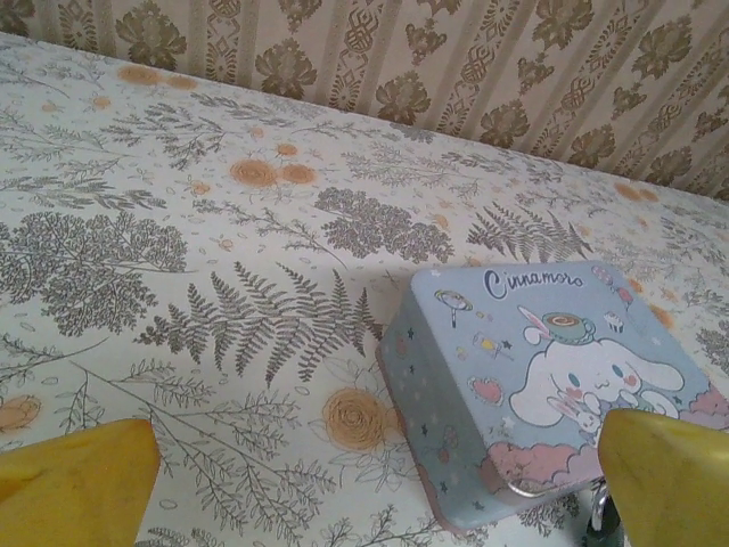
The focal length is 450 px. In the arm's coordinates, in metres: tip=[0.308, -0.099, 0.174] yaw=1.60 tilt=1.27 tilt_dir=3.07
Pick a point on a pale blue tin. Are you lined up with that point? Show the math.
Pale blue tin: pixel (547, 376)
Where the gripper would land, going straight down: below the picture
Offset right in the picture ≈ 0.122 m
Offset up in the picture ≈ 0.087 m
Picture right, in the arm's axes = (cos(yaw), sin(yaw)) = (cos(1.60), sin(1.60)) = (-0.029, 1.000)
Picture up, in the arm's axes = (-sin(yaw), cos(yaw)) = (-1.000, -0.029)
Move = offset right × picture right + offset up × picture up = 0.122 × (-0.029, 1.000) + 0.087 × (-1.000, -0.029) = (-0.091, 0.119) m
Target = tip + move = (0.308, -0.099) + (-0.091, 0.119) = (0.217, 0.020) m
Distance to move = √((-0.091)² + 0.119²) = 0.150 m
Lined up (within 0.02 m)? 0.150 ≥ 0.02, so no
